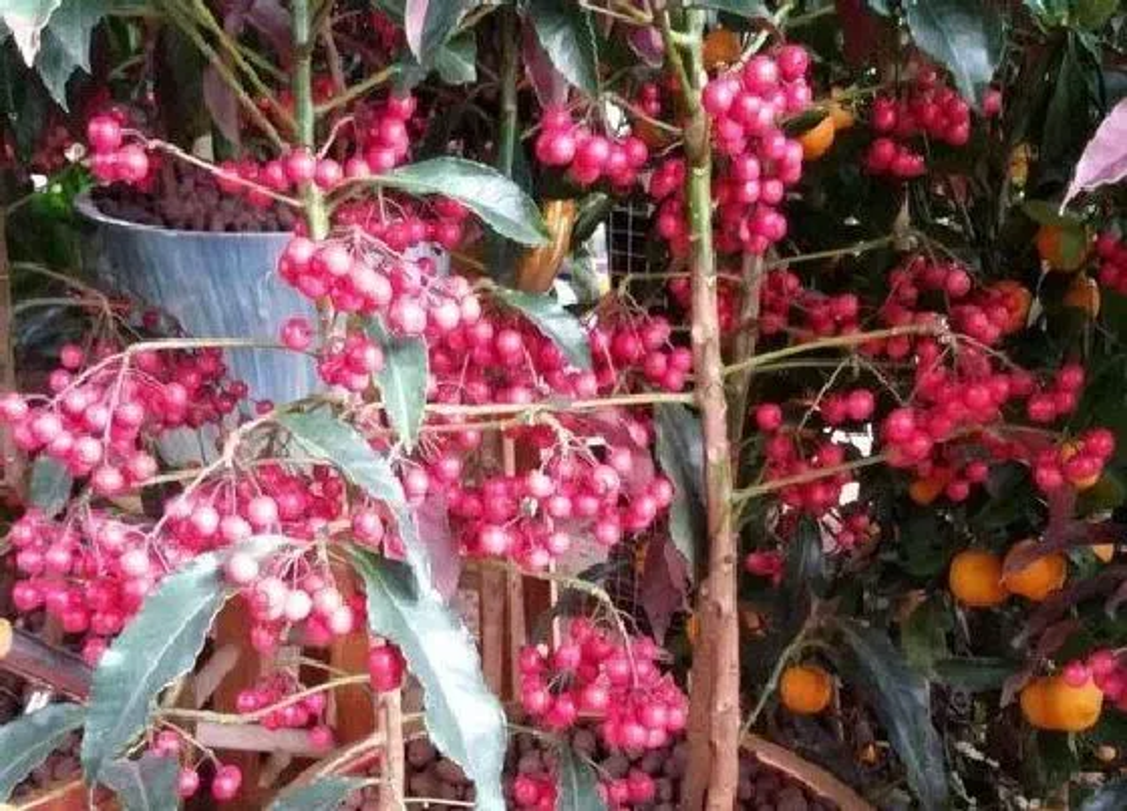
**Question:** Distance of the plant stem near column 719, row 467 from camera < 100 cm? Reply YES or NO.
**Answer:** YES

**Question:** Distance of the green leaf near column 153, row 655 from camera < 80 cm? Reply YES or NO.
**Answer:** YES

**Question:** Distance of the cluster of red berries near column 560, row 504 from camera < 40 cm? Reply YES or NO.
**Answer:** NO

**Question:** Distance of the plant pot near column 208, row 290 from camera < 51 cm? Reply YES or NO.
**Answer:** NO

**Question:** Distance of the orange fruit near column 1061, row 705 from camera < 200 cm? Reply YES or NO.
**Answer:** YES

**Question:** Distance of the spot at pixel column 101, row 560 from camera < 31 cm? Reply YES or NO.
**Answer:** NO

